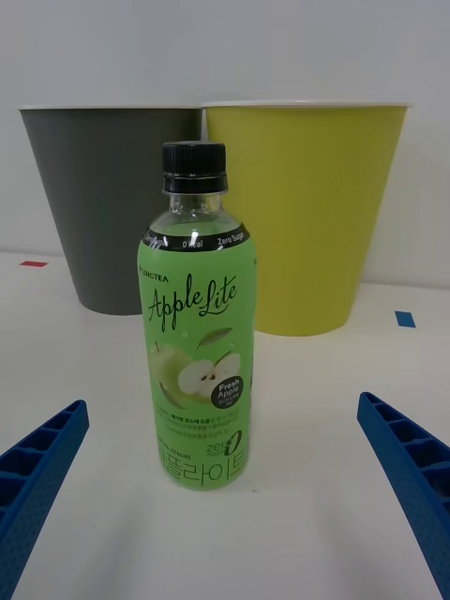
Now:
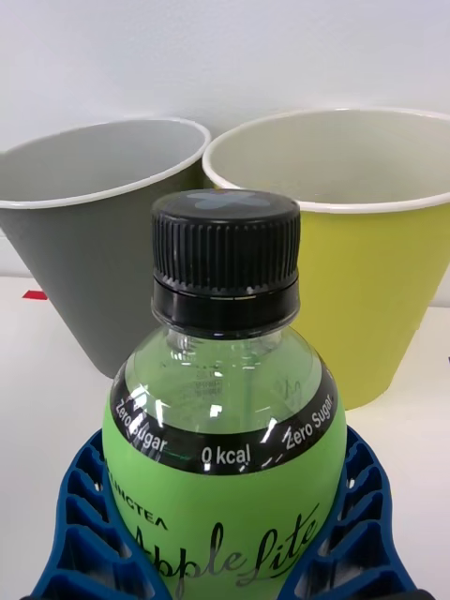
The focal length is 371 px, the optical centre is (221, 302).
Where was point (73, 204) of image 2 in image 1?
[103, 109]
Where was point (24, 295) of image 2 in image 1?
[22, 263]
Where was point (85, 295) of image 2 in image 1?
[93, 205]
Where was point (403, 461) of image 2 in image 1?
[354, 364]
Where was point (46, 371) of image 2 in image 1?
[36, 306]
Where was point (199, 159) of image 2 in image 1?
[198, 108]
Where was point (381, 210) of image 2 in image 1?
[323, 103]
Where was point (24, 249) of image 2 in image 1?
[52, 157]
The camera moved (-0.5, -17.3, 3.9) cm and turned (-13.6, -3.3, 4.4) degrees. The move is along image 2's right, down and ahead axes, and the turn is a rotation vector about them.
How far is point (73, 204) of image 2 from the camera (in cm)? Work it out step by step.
Same point in image 1: (103, 109)
Lens distortion: small
Without the rotation = (103, 109) rotated by (13.6, 3.3, -4.4) degrees = (88, -5)
Shift in y = -5 − 204 = -209 px
Pixels from centre = -5 − 302 = -307 px
Depth = (focal length × move down − pixels from centre × move ahead) ÷ shift = (371 × (-17.3) − (-307) × 3.9) ÷ (-209) = (-6418.3 − (-1197.3)) ÷ (-209) = -5221 ÷ (-209) = 25.0 cm
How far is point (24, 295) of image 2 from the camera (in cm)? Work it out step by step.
Same point in image 1: (22, 263)
Lens distortion: small
Without the rotation = (22, 263) rotated by (13.6, 3.3, -4.4) degrees = (34, 188)
Shift in y = 188 − 295 = -107 px
Pixels from centre = 188 − 302 = -114 px
Depth = (focal length × move down − pixels from centre × move ahead) ÷ shift = (371 × (-17.3) − (-114) × 3.9) ÷ (-107) = (-6418.3 − (-444.6)) ÷ (-107) = -5973.7 ÷ (-107) = 55.8 cm
